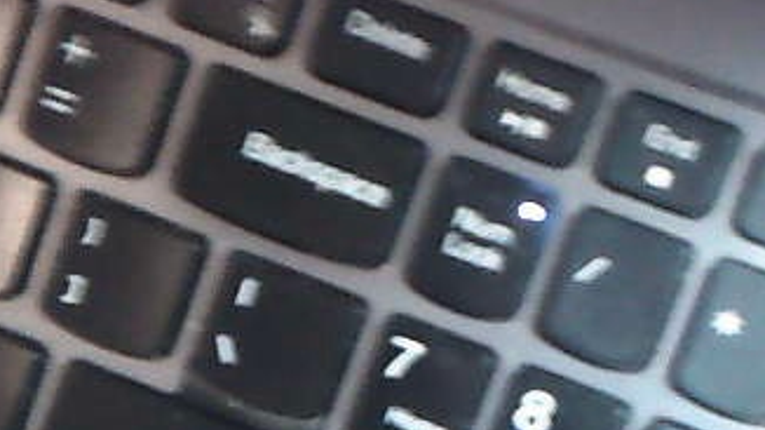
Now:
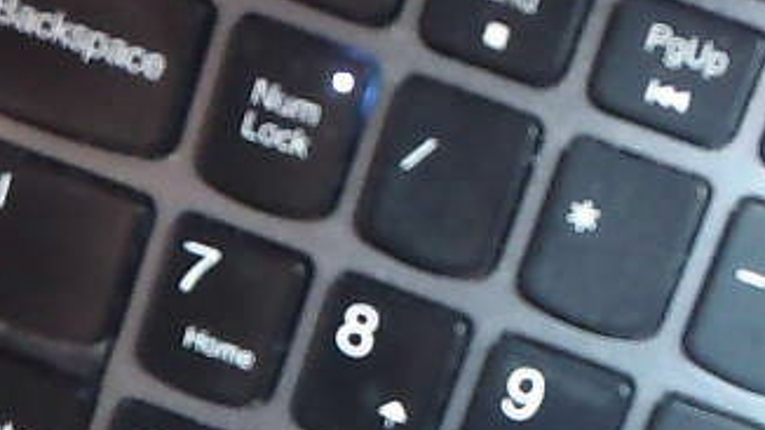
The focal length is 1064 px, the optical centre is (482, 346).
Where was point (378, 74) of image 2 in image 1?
[560, 205]
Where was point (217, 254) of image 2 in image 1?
[421, 348]
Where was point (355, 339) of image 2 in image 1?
[531, 420]
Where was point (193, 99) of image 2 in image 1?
[405, 222]
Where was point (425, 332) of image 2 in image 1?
[590, 415]
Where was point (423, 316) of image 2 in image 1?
[589, 401]
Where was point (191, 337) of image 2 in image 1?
[391, 415]
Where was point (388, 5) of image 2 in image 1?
[570, 151]
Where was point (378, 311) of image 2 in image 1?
[552, 397]
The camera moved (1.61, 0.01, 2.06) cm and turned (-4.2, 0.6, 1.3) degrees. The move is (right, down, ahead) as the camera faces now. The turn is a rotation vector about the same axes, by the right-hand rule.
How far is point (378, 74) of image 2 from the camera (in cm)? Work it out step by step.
Same point in image 1: (560, 205)
Lens distortion: small
Corrected for the turn = (560, 205) rotated by (4.2, -0.6, -1.3) degrees = (546, 123)
Disparity in x = 546 − 378 = 168 px
Pixels from centre = 546 − 482 = 64 px
Depth = (focal length × move right − pixels from centre × move ahead) / disparity = (1064 × 1.61 − 64 × 2.06) / 168 = (1713.04 − 131.84) / 168 = 1581.2 / 168 = 9.4 cm
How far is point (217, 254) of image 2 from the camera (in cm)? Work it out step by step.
Same point in image 1: (421, 348)
Lens distortion: small
Corrected for the turn = (421, 348) rotated by (4.2, -0.6, -1.3) degrees = (409, 271)
Disparity in x = 409 − 217 = 192 px
Pixels from centre = 409 − 482 = -73 px
Depth = (focal length × move right − pixels from centre × move ahead) / disparity = (1064 × 1.61 − (-73) × 2.06) / 192 = (1713.04 − (-150.38)) / 192 = 1863.42 / 192 = 9.7 cm
